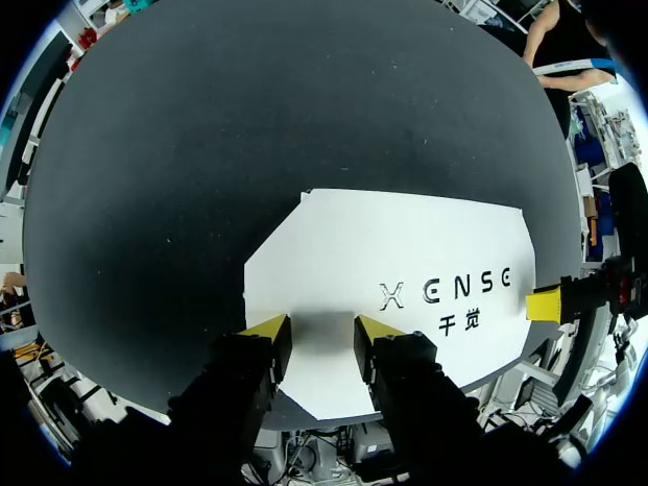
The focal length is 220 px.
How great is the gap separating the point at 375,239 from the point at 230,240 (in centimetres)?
9.9

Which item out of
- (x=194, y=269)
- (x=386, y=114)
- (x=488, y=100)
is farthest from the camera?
(x=488, y=100)

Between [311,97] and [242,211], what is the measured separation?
0.365 feet

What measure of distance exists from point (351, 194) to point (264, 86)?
0.131m

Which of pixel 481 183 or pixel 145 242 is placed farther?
pixel 481 183

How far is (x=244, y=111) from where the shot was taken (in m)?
0.150

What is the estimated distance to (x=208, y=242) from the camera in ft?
0.479

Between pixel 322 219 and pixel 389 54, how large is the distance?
0.212 m

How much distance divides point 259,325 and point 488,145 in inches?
10.99

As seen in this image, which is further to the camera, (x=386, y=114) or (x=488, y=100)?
(x=488, y=100)

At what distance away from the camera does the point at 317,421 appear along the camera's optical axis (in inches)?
6.07

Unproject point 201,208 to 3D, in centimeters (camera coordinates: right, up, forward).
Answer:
(-9.1, 2.6, 14.6)

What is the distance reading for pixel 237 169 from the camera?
0.149m

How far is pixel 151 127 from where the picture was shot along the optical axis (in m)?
0.138

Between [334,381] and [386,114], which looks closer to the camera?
[334,381]

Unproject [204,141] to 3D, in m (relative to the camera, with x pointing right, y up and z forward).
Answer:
(-0.097, 0.082, 0.146)

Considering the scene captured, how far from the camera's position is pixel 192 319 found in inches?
5.61

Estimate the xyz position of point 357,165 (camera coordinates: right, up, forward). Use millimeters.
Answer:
(26, 60, 160)

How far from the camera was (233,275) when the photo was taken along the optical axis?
0.148 meters

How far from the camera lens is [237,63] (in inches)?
5.85

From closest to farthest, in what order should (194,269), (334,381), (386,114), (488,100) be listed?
1. (334,381)
2. (194,269)
3. (386,114)
4. (488,100)

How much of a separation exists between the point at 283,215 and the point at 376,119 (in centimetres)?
11.3

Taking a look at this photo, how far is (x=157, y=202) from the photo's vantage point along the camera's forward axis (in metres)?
0.140
